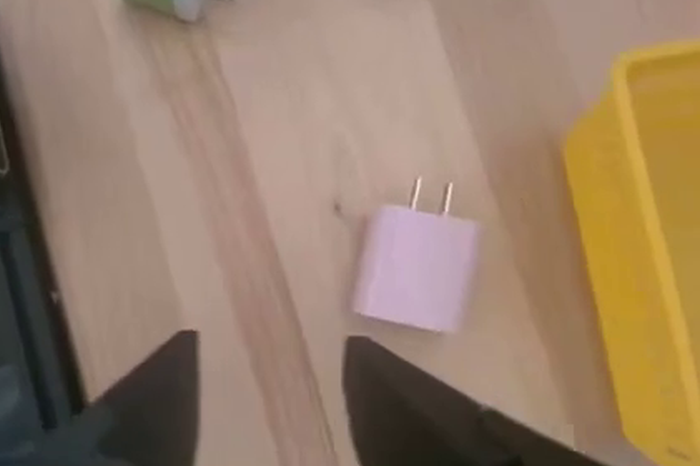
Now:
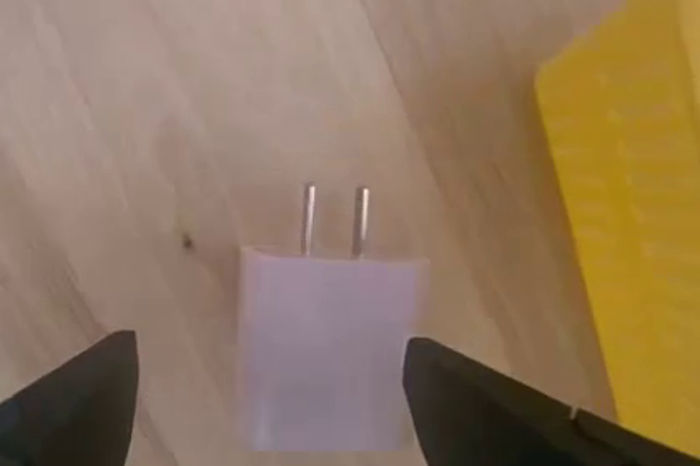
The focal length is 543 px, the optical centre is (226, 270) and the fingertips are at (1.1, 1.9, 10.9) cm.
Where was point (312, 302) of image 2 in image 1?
[412, 236]
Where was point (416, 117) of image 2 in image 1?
[486, 153]
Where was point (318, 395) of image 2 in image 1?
[408, 295]
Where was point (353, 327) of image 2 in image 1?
[435, 252]
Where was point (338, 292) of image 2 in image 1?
[428, 231]
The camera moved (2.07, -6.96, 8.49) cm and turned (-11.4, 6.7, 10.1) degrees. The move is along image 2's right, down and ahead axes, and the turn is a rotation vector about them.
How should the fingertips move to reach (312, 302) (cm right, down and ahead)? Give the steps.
In image 1: (412, 236)
Lens distortion: small
With the camera's turn undone = (412, 236) rotated by (11.4, -6.7, -10.1) degrees = (331, 101)
Disparity in y = 101 - 302 = -201 px
Pixels from centre = 101 - 270 = -169 px
Depth = (focal length · move down - pixels from centre · move ahead) / disparity = (543 · (-6.96) - (-169) · 8.49) / (-201) = (-3779.28 - (-1434.81)) / (-201) = -2344.47 / (-201) = 11.7 cm
Right of the camera = (x - centre x) · depth / focal length = (312 - 226) · 11.7 / 543 = 1.9 cm
Down from the camera = (y - centre y) · depth / focal length = (302 - 270) · 11.7 / 543 = 0.7 cm
Offset = (right, down, depth) - fingertips = (1.9, 0.7, 11.7) - (1.1, 1.9, 10.9) = (0.8, -1.2, 0.8) cm
Between the fingers? maybe
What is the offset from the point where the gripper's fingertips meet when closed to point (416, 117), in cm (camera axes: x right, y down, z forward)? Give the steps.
In image 1: (486, 153)
Lens distortion: small
With the camera's turn undone = (486, 153) rotated by (11.4, -6.7, -10.1) degrees = (393, 1)
Disparity in y = 1 - 117 = -116 px
Pixels from centre = 1 - 270 = -269 px
Depth = (focal length · move down - pixels from centre · move ahead) / disparity = (543 · (-6.96) - (-269) · 8.49) / (-116) = (-3779.28 - (-2283.81)) / (-116) = -1495.47 / (-116) = 12.9 cm
Right of the camera = (x - centre x) · depth / focal length = (416 - 226) · 12.9 / 543 = 4.5 cm
Down from the camera = (y - centre y) · depth / focal length = (117 - 270) · 12.9 / 543 = -3.6 cm
Offset = (right, down, depth) - fingertips = (4.5, -3.6, 12.9) - (1.1, 1.9, 10.9) = (3.4, -5.5, 2.0) cm
Between the fingers? no
